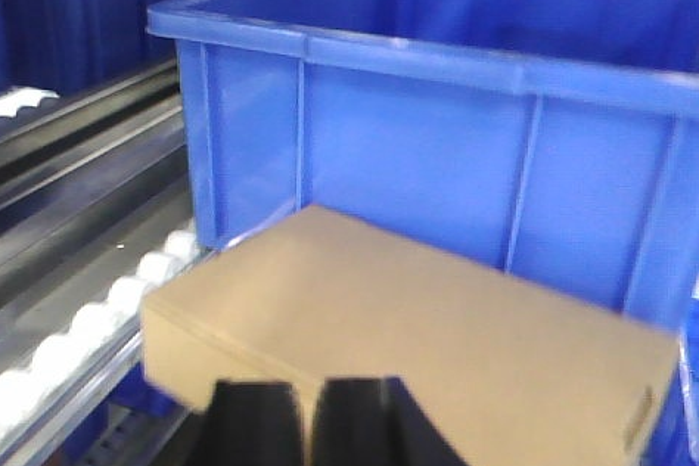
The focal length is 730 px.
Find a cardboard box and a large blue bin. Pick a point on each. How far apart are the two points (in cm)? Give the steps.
Cardboard box: pixel (541, 384), depth ≈ 32.9 cm
Large blue bin: pixel (544, 115), depth ≈ 37.9 cm
Offset in the image plane ≈ 13.0 cm
Depth offset = 37.9 − 32.9 = 5.0 cm
Straight-line distance = √(offset in the image plane² + depth offset²) = √(13.0² + 5.0²) = 13.9 cm
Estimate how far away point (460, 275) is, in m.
0.398
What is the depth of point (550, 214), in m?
0.409
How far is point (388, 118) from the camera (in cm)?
42.2
